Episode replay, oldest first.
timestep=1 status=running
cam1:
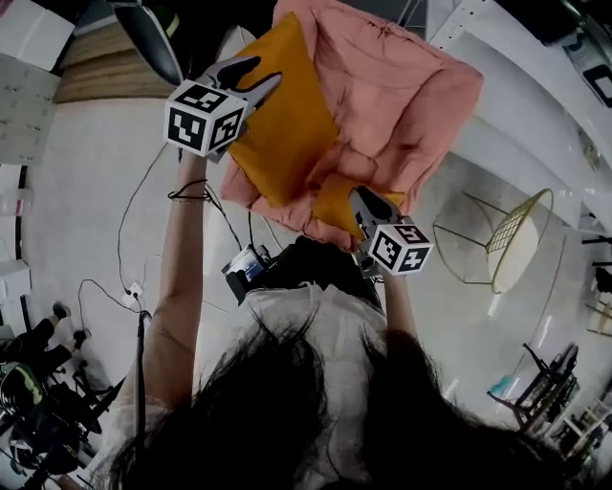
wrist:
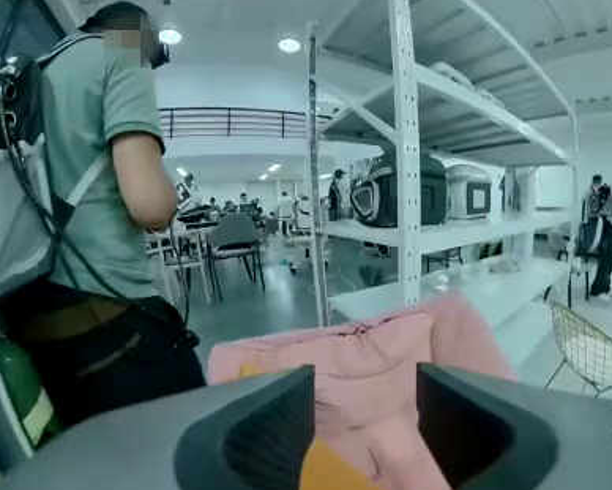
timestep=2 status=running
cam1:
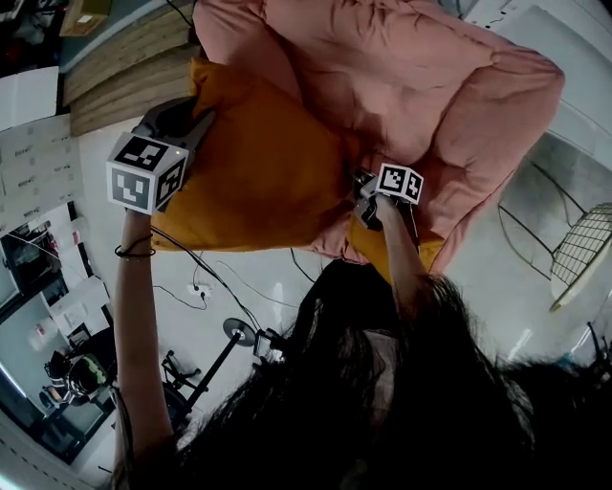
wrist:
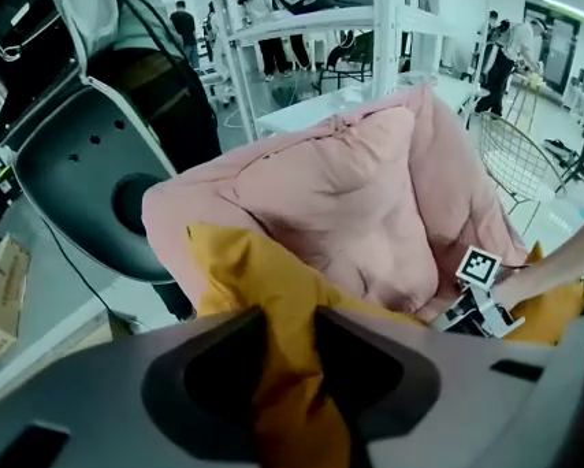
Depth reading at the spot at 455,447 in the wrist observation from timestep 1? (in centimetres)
It's 6.2 cm away.
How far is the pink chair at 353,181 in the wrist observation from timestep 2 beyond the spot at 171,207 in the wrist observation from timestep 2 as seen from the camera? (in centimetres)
Estimated 9.6 cm.
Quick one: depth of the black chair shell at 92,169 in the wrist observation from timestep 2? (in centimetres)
The camera is 28.5 cm from the black chair shell at 92,169 in the wrist observation from timestep 2.
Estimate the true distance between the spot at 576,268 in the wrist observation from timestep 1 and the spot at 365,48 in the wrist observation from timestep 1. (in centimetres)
I get 269.9 cm.
